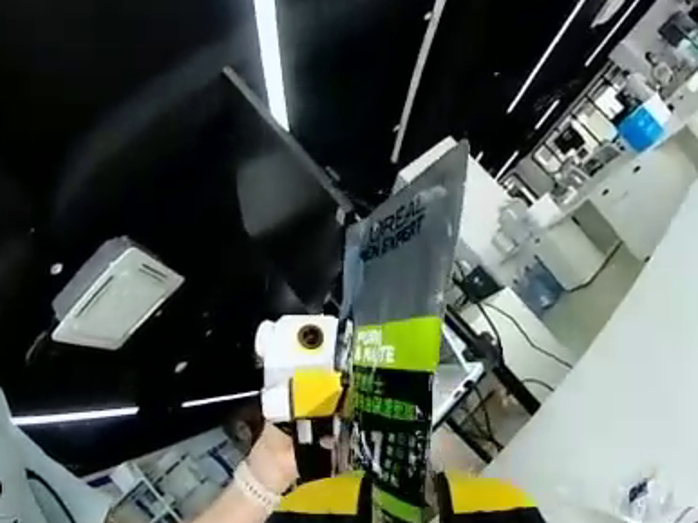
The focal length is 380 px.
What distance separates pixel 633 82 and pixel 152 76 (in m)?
5.709

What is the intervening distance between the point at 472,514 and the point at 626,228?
3.195 metres

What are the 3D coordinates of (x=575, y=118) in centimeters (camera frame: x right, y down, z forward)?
(333.2, -230.1, 477.8)

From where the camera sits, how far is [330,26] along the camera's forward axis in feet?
7.488

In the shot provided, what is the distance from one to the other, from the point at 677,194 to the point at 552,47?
3.257 metres

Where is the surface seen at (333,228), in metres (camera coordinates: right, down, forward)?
(-0.023, -0.048, 0.564)

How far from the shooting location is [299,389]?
18.9 cm

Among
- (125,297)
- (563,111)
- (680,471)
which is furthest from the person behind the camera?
(563,111)

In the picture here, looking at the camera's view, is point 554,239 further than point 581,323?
Yes

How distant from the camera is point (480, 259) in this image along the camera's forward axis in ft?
13.545

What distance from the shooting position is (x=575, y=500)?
287mm

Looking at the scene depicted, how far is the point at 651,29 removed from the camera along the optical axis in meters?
3.269

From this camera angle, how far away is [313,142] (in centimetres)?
320.6

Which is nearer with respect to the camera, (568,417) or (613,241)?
(568,417)

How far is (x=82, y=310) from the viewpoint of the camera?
2111 millimetres

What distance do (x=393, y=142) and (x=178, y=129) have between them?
8.296ft

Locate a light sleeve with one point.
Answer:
(69,502)

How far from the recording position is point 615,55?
405.3cm
